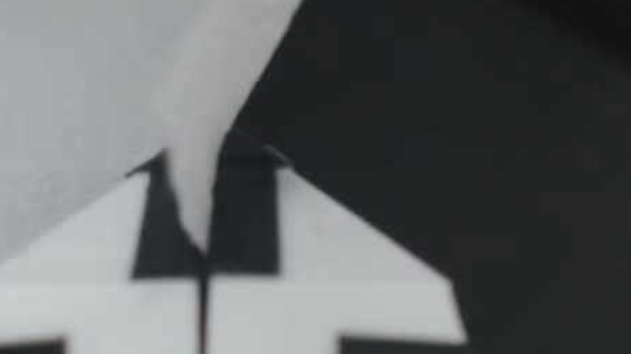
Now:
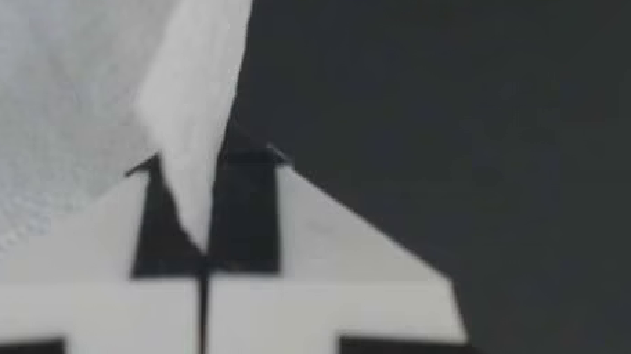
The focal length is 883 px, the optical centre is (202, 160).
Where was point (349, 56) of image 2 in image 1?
[407, 49]
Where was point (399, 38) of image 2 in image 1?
[434, 45]
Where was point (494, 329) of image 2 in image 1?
[496, 188]
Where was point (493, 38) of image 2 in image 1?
[488, 52]
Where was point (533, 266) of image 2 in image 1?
[517, 162]
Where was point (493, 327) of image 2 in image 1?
[495, 187]
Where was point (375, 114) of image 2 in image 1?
[423, 78]
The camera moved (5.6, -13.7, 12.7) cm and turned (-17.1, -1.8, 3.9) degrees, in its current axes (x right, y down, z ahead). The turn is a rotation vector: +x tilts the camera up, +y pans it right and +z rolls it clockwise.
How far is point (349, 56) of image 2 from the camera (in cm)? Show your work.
Same point in image 1: (407, 49)
Lens distortion: small
Corrected for the turn = (407, 49) rotated by (17.1, 1.8, -3.9) degrees = (438, -257)
Shift in y = -257 - 56 = -313 px
Pixels from centre = -257 - 160 = -417 px
Depth = (focal length * move down - pixels from centre * move ahead) / shift = (883 * (-13.7) - (-417) * 12.7) / (-313) = (-12097.1 - (-5295.9)) / (-313) = -6801.2 / (-313) = 21.7 cm
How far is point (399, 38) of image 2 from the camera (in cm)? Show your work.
Same point in image 1: (434, 45)
Lens distortion: small
Corrected for the turn = (434, 45) rotated by (17.1, 1.8, -3.9) degrees = (468, -264)
Shift in y = -264 - 38 = -302 px
Pixels from centre = -264 - 160 = -424 px
Depth = (focal length * move down - pixels from centre * move ahead) / shift = (883 * (-13.7) - (-424) * 12.7) / (-302) = (-12097.1 - (-5384.8)) / (-302) = -6712.3 / (-302) = 22.2 cm
